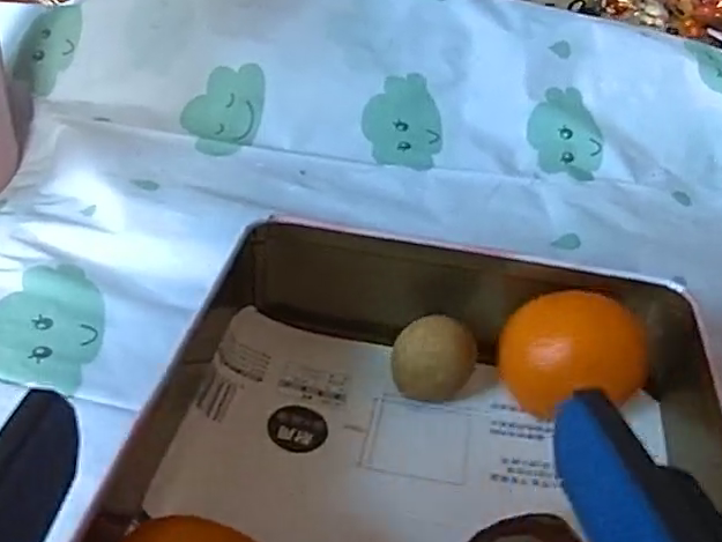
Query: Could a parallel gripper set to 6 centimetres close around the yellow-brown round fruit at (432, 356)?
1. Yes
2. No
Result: 1
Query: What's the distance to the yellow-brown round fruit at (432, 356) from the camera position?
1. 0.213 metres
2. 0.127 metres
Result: 1
